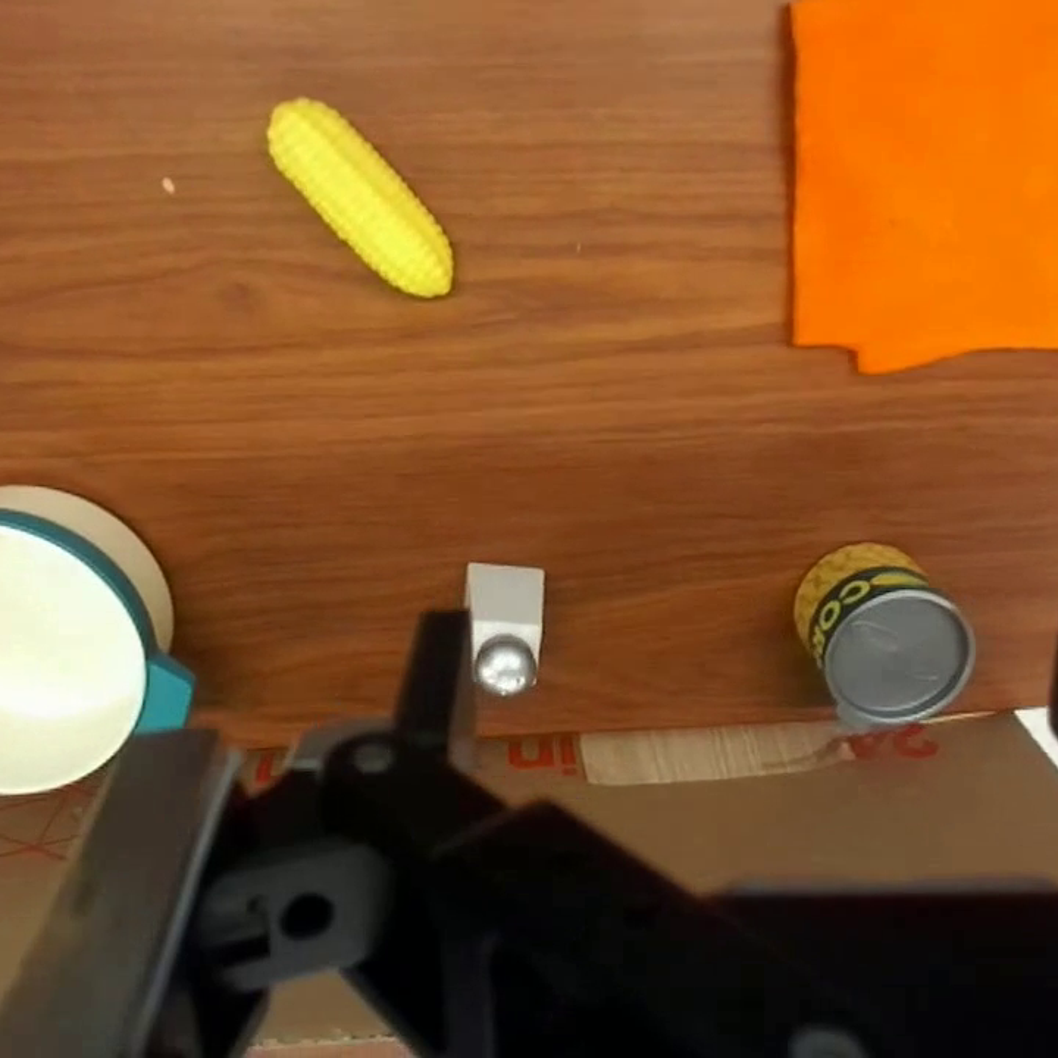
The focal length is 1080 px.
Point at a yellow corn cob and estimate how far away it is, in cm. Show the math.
Location: (363, 200)
Opposite edges: (276, 105), (447, 293)
Span in the image = sqrt((447 - 276)**2 + (293 - 105)**2) = 254 px
Actual span ~ 9.2 cm
Distance from the camera = focal length * actual span / span in the image = 1080 * 9.2 / 254 = 39.1 cm
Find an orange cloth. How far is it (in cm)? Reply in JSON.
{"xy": [979, 177], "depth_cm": 43.7}
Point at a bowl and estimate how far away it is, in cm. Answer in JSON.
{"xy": [130, 566], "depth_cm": 45.1}
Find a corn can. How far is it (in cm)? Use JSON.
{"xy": [897, 656], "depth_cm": 45.8}
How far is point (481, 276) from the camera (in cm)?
44.9
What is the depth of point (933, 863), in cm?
44.3
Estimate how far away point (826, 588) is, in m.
0.477
